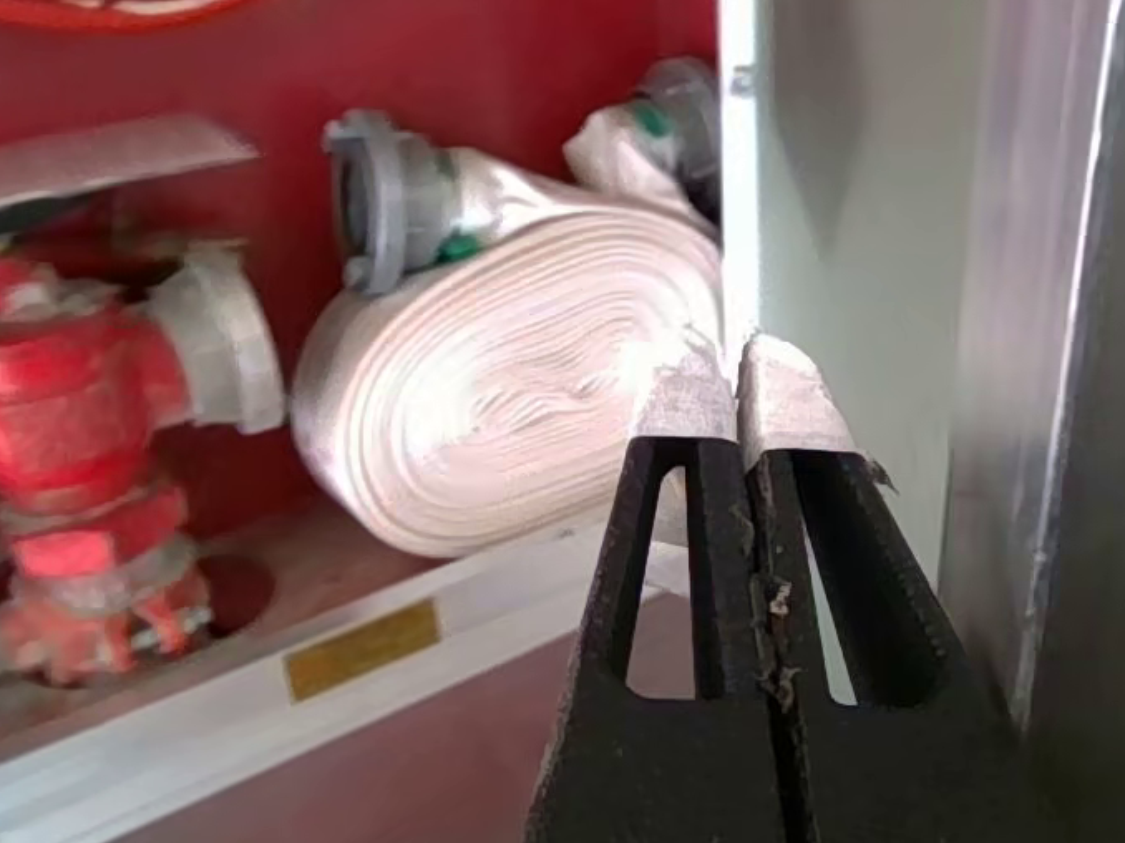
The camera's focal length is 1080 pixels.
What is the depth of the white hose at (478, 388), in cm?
67.9
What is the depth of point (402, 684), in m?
0.67
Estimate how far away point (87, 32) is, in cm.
59.1
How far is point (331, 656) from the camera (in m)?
0.63
